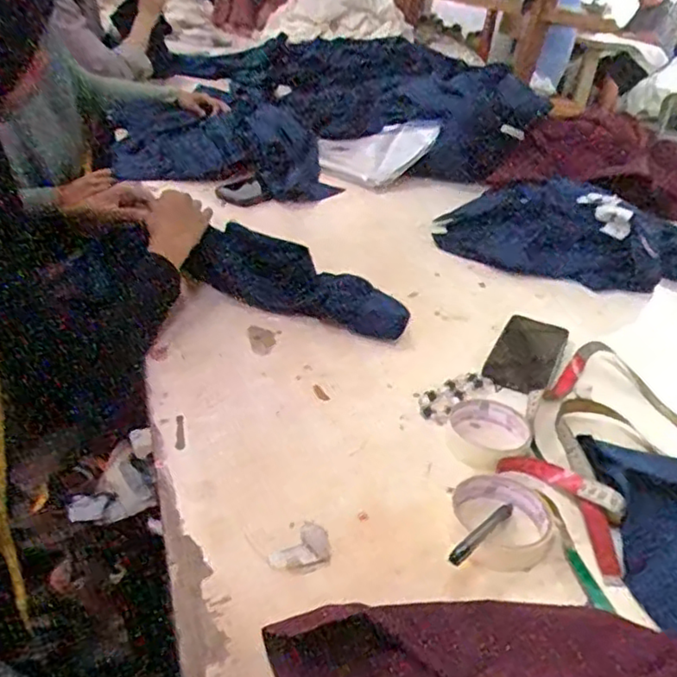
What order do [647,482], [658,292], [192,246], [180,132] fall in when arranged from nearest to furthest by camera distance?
[647,482] < [192,246] < [658,292] < [180,132]

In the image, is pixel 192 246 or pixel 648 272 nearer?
pixel 192 246

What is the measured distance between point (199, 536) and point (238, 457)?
90 millimetres

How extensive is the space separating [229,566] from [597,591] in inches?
11.27

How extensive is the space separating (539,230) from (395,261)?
0.246 meters

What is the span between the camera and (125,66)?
1.540 metres

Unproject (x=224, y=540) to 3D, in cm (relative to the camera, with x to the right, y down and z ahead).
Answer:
(-9.1, 16.1, 50.9)

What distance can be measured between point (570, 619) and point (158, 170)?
1.395 metres

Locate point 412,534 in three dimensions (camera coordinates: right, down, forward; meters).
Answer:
(0.061, 0.162, 0.526)

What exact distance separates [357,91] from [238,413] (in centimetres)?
136.7

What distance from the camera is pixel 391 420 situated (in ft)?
2.152

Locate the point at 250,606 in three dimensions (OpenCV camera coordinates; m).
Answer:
(-0.063, 0.193, 0.459)

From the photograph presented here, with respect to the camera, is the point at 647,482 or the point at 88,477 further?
the point at 88,477

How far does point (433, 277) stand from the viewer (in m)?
0.961

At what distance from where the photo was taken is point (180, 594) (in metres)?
0.464

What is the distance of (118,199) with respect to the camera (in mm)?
850

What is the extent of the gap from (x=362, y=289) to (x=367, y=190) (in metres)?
0.461

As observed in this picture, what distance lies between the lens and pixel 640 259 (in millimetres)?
984

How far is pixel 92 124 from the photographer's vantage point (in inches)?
57.36

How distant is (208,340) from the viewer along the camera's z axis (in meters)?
0.750

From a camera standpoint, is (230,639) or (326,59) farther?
(326,59)

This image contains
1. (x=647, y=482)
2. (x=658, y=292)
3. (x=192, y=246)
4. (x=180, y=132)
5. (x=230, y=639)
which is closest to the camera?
(x=230, y=639)

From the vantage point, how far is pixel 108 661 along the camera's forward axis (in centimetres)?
89.9
